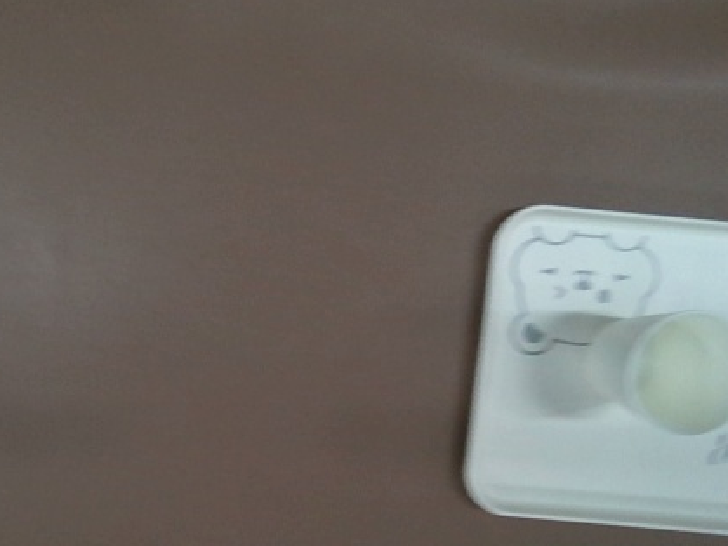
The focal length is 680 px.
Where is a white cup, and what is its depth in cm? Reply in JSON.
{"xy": [680, 369], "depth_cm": 45.2}
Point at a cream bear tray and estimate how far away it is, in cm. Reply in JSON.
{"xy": [556, 451], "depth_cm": 48.7}
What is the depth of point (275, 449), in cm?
49.5
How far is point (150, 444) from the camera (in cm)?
49.6
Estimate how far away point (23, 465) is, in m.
0.500
